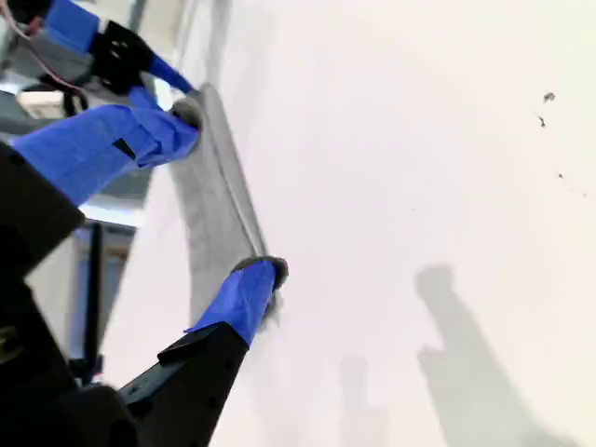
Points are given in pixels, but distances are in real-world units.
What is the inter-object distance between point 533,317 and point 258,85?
13.30 inches

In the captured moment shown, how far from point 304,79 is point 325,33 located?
0.037 meters

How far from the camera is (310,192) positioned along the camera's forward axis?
0.295m

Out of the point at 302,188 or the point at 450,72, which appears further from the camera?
the point at 302,188

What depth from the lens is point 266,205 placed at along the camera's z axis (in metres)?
0.355

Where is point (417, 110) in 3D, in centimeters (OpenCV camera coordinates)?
(5.9, -5.7, 21.4)

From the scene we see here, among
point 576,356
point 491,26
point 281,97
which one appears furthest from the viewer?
point 281,97

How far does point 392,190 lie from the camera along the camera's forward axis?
22.1 centimetres

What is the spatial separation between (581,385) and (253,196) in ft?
0.967

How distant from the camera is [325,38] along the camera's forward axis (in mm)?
309

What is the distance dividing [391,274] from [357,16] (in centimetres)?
17.4

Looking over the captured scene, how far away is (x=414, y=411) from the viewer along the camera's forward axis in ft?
0.595

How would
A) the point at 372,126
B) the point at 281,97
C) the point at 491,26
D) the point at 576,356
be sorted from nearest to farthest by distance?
1. the point at 576,356
2. the point at 491,26
3. the point at 372,126
4. the point at 281,97

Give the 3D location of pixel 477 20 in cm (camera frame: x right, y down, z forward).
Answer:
(7.9, -9.1, 19.0)

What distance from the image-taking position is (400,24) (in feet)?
0.774

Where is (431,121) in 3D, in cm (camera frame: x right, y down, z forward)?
(6.3, -4.9, 20.5)

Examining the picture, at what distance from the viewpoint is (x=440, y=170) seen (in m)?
0.195

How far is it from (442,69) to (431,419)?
0.158 meters

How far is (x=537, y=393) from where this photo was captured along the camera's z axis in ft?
0.459

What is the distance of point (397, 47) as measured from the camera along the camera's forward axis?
237mm

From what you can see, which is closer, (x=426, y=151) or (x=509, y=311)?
(x=509, y=311)

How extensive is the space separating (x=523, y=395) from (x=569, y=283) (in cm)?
4.1
